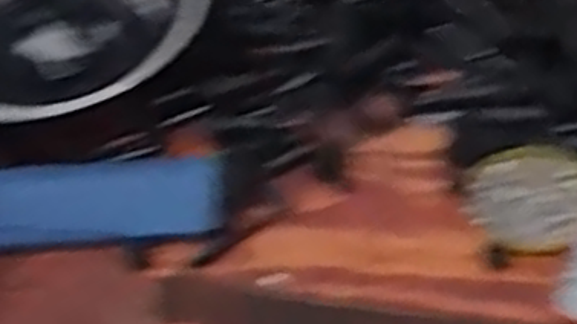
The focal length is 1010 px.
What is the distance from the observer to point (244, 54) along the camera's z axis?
80.1cm

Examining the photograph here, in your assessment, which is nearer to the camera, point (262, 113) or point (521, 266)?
point (521, 266)

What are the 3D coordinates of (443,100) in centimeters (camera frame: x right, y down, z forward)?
(11.4, -4.6, 73.9)

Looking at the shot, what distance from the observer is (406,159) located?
2.334ft

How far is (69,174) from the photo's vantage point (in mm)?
712

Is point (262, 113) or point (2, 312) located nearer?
point (2, 312)

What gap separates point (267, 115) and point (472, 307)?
8.77 inches

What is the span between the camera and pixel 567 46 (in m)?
0.731

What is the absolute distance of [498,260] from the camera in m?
0.640

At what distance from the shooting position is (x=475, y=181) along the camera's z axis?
0.687m

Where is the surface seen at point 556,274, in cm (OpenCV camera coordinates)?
(16.7, 7.0, 62.4)

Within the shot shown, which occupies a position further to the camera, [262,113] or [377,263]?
[262,113]

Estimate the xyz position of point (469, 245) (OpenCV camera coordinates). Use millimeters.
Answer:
(117, 54, 650)

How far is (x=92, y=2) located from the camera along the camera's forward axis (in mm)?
839

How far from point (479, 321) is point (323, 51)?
10.42 inches

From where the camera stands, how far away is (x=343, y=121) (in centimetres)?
73.6

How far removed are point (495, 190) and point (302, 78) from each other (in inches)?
7.11

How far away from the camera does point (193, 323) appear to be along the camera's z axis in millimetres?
644

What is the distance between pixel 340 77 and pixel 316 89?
21 millimetres

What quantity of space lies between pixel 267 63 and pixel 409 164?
0.151 m

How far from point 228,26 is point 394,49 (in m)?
0.145
